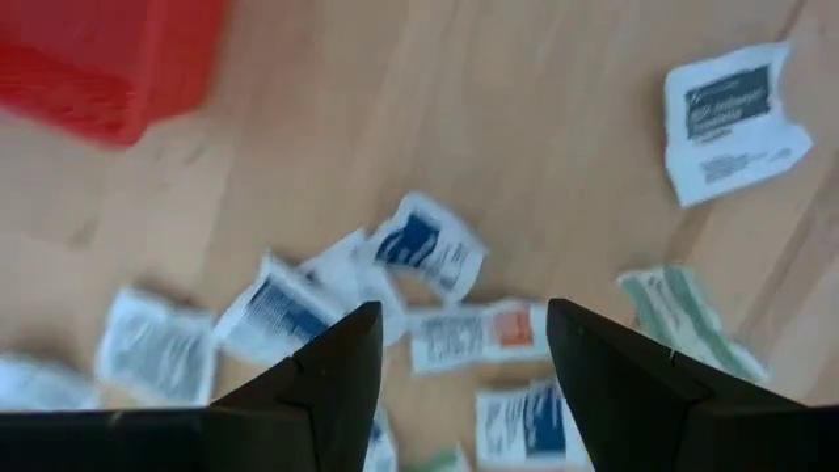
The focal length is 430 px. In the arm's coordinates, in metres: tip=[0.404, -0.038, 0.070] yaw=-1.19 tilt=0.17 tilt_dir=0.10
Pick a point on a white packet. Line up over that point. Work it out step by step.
White packet: at (736, 142)
Where the gripper would land: (439, 255)
Error right in the image ≈ 0.119 m
Error up in the image ≈ 0.046 m
Image right, in the arm's axes = (cos(yaw), sin(yaw)) = (cos(-1.19), sin(-1.19)) = (0.372, -0.928)
Image up, in the arm's axes = (-sin(yaw), cos(yaw)) = (0.928, 0.372)
Move = error right · image right + error up · image up = 0.119 · (0.372, -0.928) + 0.046 · (0.928, 0.372) = (0.087, -0.093) m
New position = tip + move = (0.404, -0.038) + (0.087, -0.093) = (0.491, -0.131) m
Distance to move = √(0.087² + (-0.093)²) = 0.127 m
Already lined up (within 0.02 m)? 0.127 ≥ 0.02, so no
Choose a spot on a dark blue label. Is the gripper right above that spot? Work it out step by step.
Dark blue label: at (409, 244)
Where the gripper would land: (439, 255)
Error right in the image ≈ -0.013 m
Error up in the image ≈ 0.004 m
Image right, in the arm's axes = (cos(yaw), sin(yaw)) = (cos(-1.19), sin(-1.19)) = (0.372, -0.928)
Image up, in the arm's axes = (-sin(yaw), cos(yaw)) = (0.928, 0.372)
Move = error right · image right + error up · image up = -0.013 · (0.372, -0.928) + 0.004 · (0.928, 0.372) = (-0.001, 0.014) m
New position = tip + move = (0.404, -0.038) + (-0.001, 0.014) = (0.403, -0.024) m
Distance to move = √((-0.001)² + 0.014²) = 0.014 m
Lined up (within 0.02 m)? 0.014 < 0.02, so yes
